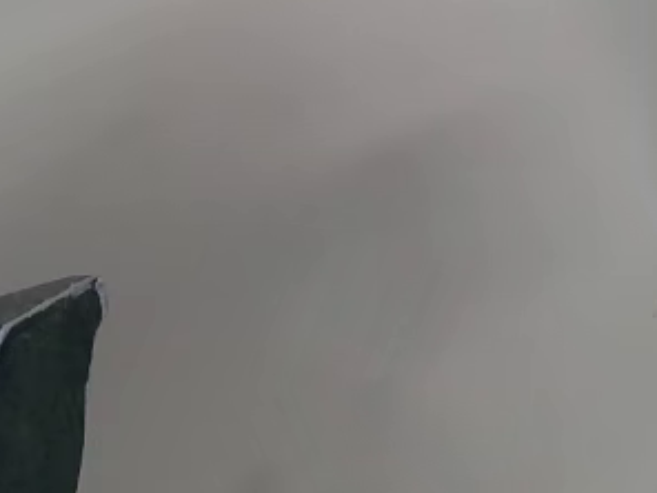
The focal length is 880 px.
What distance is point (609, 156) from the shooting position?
0.621 ft

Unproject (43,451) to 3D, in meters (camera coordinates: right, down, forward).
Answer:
(-0.026, 0.019, 0.080)

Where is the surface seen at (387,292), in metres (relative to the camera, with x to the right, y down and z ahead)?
(0.011, 0.008, 0.162)

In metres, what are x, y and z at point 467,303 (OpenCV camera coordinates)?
(0.026, 0.010, 0.163)

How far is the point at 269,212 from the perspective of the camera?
6.62 inches

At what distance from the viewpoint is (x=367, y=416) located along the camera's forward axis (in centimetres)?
14.4

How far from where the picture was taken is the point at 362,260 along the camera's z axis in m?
0.165

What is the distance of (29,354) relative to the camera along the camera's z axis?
7.8 cm

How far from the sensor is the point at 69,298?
90 mm

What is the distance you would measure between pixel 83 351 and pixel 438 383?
74 millimetres

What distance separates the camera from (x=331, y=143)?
0.179 meters

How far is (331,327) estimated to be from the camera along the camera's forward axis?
0.155 metres

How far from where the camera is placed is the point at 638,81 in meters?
0.201
